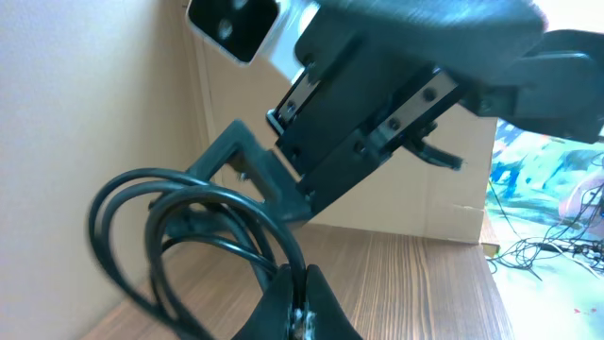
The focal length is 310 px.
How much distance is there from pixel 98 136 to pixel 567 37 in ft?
2.39

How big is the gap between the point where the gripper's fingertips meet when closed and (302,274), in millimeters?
13

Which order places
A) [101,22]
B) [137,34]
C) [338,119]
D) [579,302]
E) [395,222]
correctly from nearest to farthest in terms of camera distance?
[338,119], [101,22], [137,34], [395,222], [579,302]

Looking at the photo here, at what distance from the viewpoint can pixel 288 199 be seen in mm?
161

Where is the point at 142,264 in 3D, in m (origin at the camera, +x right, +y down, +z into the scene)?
(-0.393, 0.230, 0.743)

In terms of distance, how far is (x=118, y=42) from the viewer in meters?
0.65

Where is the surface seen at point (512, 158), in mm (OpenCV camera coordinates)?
(1466, -88, 2111)

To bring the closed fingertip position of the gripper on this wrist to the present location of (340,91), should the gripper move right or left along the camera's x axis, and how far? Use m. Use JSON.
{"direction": "right", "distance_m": 0.019}

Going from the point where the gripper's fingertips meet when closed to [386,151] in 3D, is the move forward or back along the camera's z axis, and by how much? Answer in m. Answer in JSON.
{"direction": "forward", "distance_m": 0.052}

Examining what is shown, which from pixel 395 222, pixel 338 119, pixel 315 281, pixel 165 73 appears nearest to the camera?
pixel 315 281

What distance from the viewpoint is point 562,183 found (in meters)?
2.06

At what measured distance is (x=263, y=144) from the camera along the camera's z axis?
2.992ft

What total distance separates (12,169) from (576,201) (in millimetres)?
2821

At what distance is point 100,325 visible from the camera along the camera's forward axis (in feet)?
2.03

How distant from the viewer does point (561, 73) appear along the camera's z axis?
0.537 ft

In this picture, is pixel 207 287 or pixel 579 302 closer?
pixel 207 287

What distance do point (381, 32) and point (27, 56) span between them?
2.155ft

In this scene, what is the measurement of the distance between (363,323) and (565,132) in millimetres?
525

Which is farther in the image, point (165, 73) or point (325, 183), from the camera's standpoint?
point (165, 73)

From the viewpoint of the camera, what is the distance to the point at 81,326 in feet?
2.00

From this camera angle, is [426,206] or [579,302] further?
[579,302]

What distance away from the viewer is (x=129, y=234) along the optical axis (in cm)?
70.8

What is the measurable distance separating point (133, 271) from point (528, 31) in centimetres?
83.4

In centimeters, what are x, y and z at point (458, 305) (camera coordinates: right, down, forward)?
(32.1, 27.8, 62.5)

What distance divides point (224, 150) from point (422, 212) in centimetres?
78.3

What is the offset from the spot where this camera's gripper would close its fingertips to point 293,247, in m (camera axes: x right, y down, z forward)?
(-0.002, -0.011, -0.006)

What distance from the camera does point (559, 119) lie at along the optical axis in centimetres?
18.0
